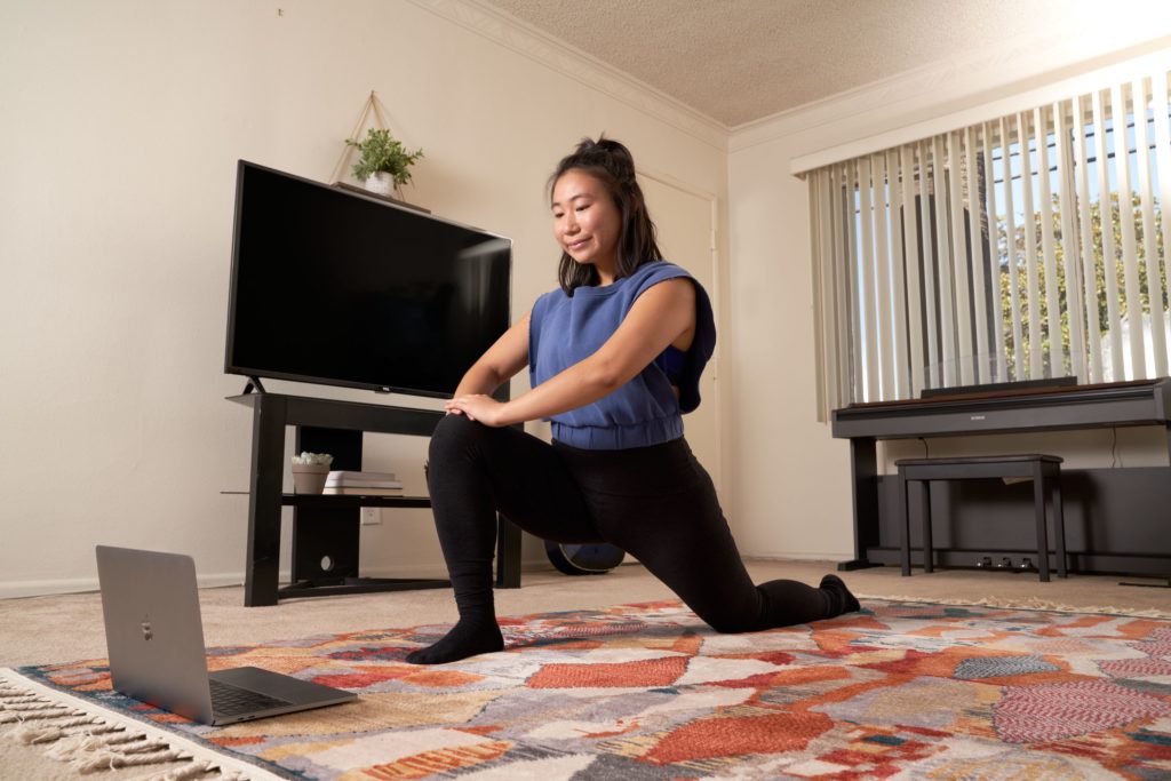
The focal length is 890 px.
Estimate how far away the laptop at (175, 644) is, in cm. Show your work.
Endpoints: (97, 547), (294, 713)
Real size ~ 28.8 cm
Size in pixels = sqrt((294 - 97)**2 + (713 - 547)**2) = 258 px
Depth = focal length * real size / size in pixels = 890 * 28.8 / 258 = 99.3 cm
